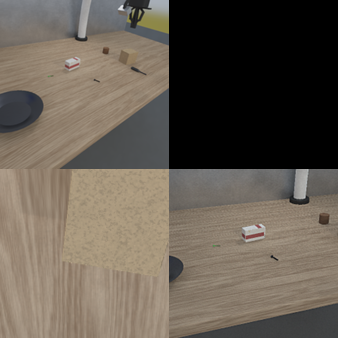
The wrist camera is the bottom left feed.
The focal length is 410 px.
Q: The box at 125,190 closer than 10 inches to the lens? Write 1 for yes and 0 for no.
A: 1
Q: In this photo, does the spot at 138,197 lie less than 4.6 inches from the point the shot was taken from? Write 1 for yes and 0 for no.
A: 0
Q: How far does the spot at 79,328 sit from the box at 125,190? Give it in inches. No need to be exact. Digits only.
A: 7
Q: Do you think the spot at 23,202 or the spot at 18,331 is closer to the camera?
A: spot at 23,202
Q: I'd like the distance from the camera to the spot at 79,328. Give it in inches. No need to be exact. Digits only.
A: 14
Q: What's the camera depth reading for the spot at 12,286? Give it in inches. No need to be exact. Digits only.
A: 13
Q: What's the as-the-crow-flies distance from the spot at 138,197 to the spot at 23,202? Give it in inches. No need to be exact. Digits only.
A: 4
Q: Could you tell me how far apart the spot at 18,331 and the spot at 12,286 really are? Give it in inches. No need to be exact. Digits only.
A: 2
